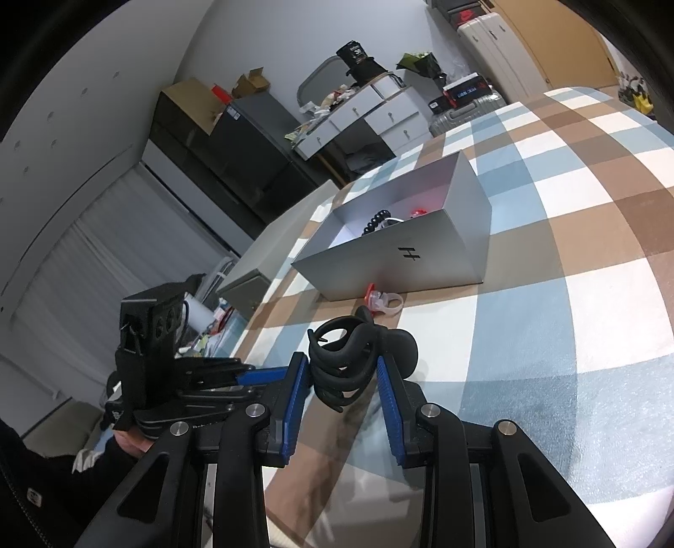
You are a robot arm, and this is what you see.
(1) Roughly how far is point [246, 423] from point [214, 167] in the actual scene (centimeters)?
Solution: 283.5
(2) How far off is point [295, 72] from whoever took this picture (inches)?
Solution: 62.6
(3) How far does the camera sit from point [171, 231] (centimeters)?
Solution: 281.8
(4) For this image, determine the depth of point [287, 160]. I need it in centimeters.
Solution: 185.6
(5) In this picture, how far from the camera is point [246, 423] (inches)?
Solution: 2.7
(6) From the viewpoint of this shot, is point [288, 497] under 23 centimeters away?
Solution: Yes.
